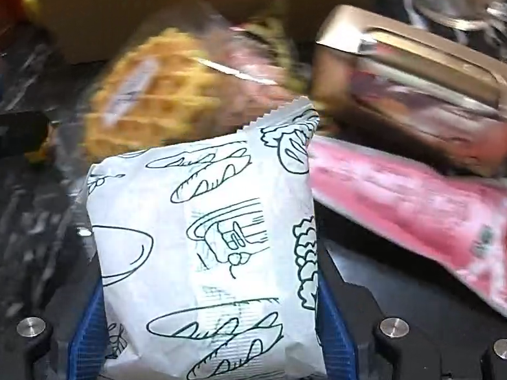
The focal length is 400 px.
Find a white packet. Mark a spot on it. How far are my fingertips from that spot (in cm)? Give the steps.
Where the fingertips would meet: at (216, 253), depth: about 12.9 cm
White packet: at (205, 231), depth: about 9.8 cm
Forward = object depth - fingertip depth = 9.8 - 12.9 = -3.1 cm
Right of the fingertips: about -0.3 cm
Down from the fingertips: about -1.4 cm
Distance = sqrt(forward^2 + right^2 + down^2) = sqrt((-3.1)^2 + (-0.3)^2 + (-1.4)^2) = 3.4 cm
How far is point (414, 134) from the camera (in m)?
0.167
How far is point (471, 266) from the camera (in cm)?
13.1
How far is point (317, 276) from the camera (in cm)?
9.6
